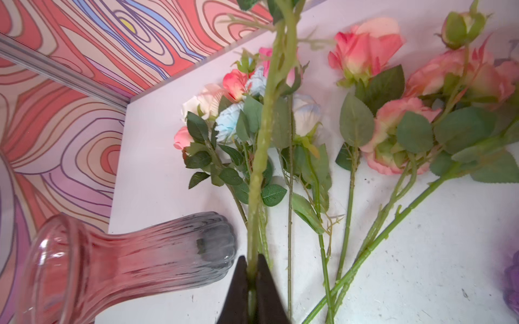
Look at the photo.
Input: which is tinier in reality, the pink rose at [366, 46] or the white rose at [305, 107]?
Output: The white rose.
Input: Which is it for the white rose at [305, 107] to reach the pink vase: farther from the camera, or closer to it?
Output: Closer.
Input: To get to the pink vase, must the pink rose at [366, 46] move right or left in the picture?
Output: Left.
